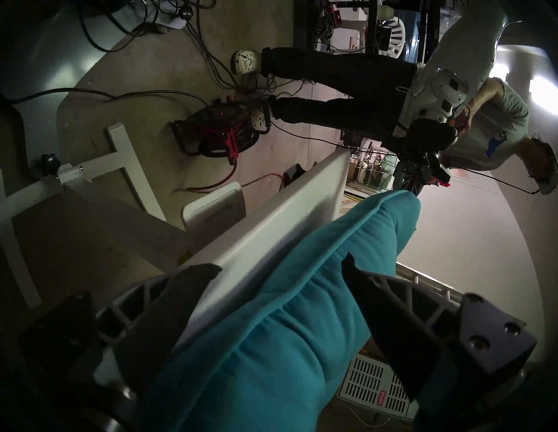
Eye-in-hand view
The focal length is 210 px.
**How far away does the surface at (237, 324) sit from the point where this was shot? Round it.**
4 inches

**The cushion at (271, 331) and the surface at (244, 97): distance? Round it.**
53 inches

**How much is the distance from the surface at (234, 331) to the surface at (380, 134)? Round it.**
47 inches

